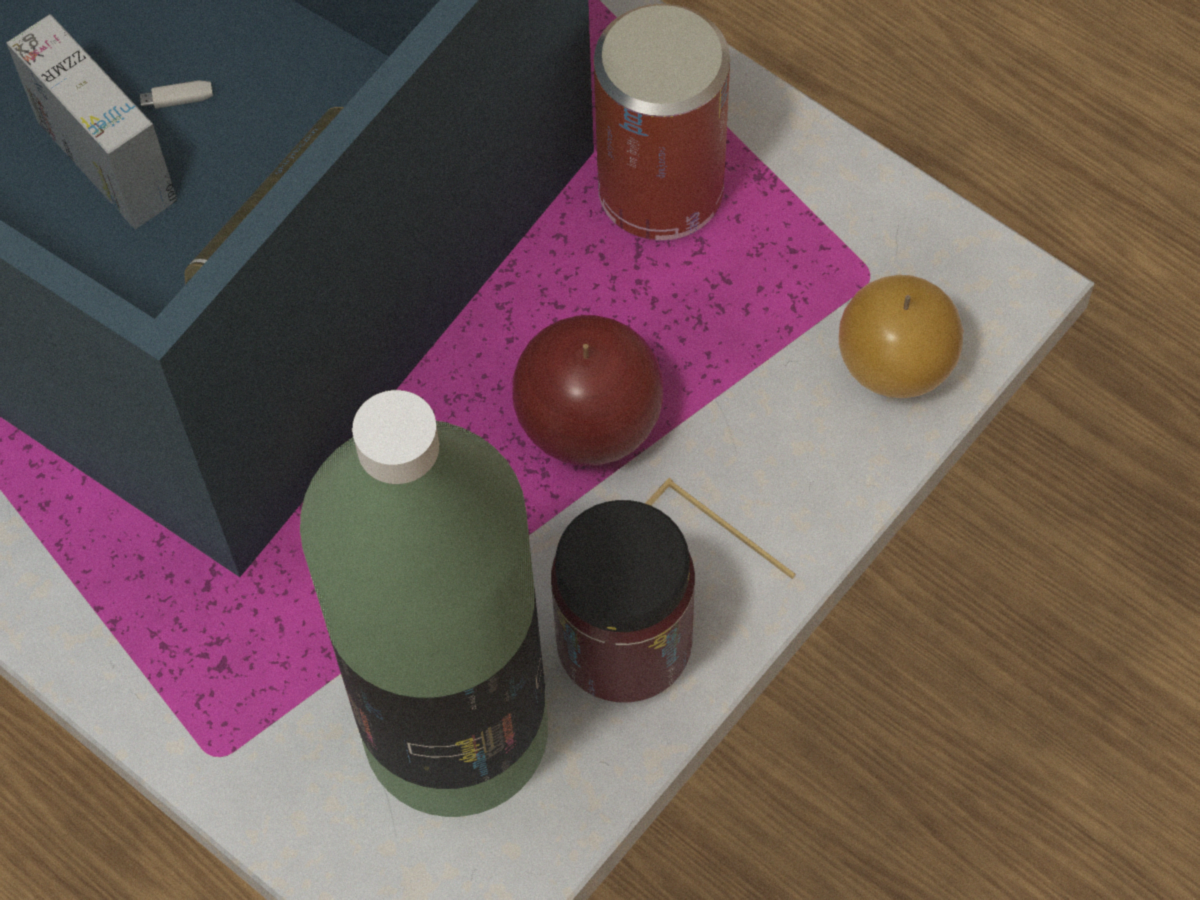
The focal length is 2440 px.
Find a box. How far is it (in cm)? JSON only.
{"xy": [93, 121], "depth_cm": 122.2}
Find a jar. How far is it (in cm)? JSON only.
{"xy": [623, 601], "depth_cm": 107.5}
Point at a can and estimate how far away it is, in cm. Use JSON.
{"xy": [661, 120], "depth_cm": 117.0}
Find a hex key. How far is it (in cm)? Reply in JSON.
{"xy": [720, 522], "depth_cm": 119.8}
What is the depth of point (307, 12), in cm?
134.0
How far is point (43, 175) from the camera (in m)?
1.295
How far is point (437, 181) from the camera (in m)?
1.141
